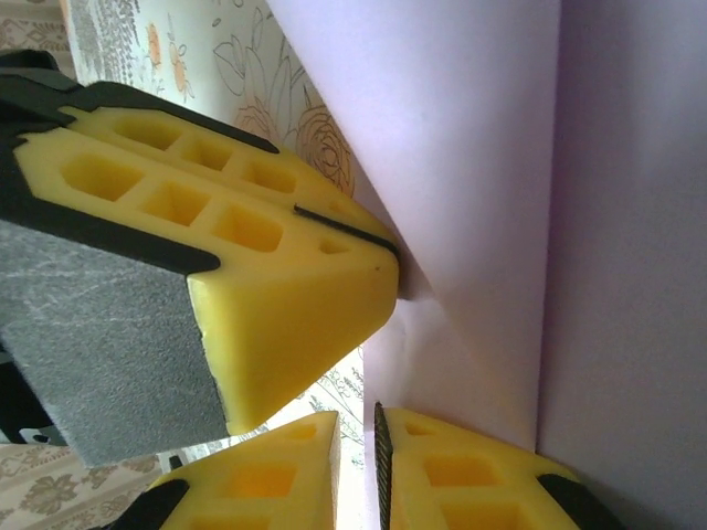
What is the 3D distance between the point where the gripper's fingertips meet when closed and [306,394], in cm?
5.3

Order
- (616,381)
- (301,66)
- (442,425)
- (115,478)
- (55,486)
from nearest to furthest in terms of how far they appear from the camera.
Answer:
(616,381) → (442,425) → (301,66) → (55,486) → (115,478)

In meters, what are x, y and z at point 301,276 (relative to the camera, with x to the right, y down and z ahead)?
(-0.008, 0.002, 0.065)

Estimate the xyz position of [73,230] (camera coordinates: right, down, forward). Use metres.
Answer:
(-0.036, -0.004, 0.054)

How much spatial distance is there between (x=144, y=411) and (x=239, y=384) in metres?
0.018

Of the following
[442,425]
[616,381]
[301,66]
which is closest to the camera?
[616,381]

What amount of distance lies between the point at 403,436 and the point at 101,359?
5.1 cm

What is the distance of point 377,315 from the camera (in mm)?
83

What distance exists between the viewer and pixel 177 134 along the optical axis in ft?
0.280

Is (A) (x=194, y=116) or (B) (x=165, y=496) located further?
(A) (x=194, y=116)

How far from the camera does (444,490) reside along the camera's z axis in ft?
0.196

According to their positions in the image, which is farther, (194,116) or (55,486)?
(55,486)

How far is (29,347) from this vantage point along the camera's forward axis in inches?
2.45

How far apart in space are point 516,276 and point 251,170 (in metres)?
0.055

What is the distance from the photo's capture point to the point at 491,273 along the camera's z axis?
0.065 m

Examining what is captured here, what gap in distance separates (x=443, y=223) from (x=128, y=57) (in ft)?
0.865

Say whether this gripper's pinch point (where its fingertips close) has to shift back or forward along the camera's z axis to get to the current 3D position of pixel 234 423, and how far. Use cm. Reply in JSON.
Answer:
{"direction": "back", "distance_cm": 2.0}

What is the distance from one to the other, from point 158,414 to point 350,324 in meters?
0.036

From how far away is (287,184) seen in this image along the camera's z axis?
0.089m

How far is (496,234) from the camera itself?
0.204 feet

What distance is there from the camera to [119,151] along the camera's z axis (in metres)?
0.071

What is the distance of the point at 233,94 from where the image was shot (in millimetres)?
138

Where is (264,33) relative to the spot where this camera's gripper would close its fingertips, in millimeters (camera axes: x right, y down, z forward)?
(-25, -96, 19)

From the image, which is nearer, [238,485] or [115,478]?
[238,485]

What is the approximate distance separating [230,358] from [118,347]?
0.016 meters

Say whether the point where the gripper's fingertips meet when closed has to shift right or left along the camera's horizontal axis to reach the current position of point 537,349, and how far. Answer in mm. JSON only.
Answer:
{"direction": "right", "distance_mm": 25}

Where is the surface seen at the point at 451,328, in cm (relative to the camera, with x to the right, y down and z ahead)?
(1.7, 1.1, 7.6)
